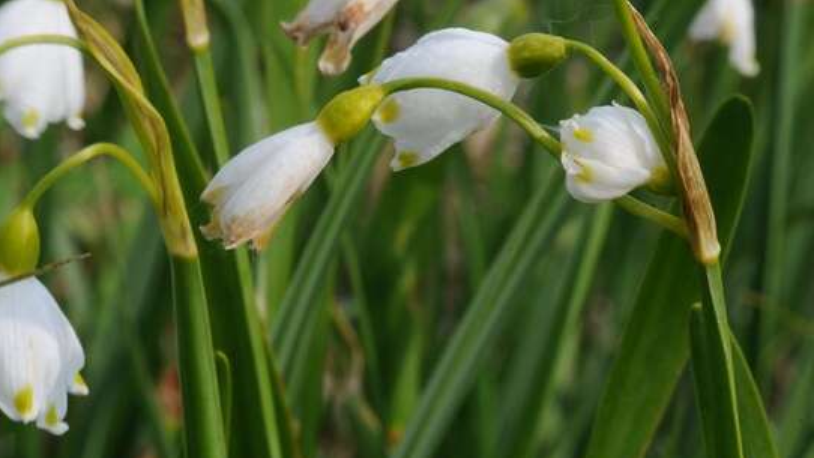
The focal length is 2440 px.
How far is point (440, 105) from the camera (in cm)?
24.5
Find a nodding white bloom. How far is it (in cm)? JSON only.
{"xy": [5, 355], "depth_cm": 24.3}
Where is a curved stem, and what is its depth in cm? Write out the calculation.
Pixel: (535, 135)
Edges: (400, 78), (685, 229)
Span in the image = √((685 − 400)² + (229 − 78)²) = 323 px
Actual span ≈ 3.1 cm
Depth = focal length × actual span ÷ span in the image = 2440 × 3.1 ÷ 323 = 23.4 cm
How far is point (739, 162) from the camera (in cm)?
25.3
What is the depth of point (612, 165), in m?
0.230
